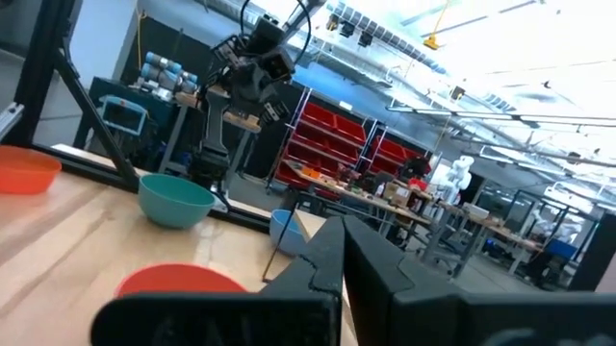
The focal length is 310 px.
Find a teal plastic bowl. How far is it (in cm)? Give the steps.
Pixel: (183, 205)
Opposite edges: (137, 193), (208, 211)
Size in pixels = sqrt((208 - 137)^2 + (211 - 193)^2) = 73 px
Physical size ≈ 13.2 cm
Depth = focal length * physical size / size in pixels = 310 * 13.2 / 73 = 56.1 cm
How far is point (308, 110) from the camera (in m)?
4.597
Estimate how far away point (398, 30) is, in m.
4.026
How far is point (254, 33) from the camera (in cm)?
59.5
